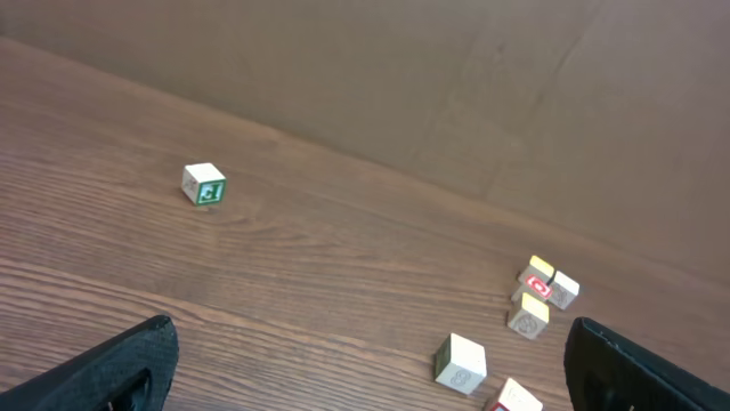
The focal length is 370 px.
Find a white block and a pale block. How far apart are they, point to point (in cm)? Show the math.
White block: at (528, 319), depth ≈ 38.2 cm
Pale block: at (566, 289), depth ≈ 45.1 cm
Gap in the image plane ≈ 7.8 cm
Depth gap = 45.1 - 38.2 = 6.9 cm
Distance = sqrt(gap in the image plane^2 + depth gap^2) = sqrt(7.8^2 + 6.9^2) = 10.4 cm
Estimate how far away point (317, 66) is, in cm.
56.1
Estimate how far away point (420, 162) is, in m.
0.640
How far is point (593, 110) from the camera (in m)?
0.595
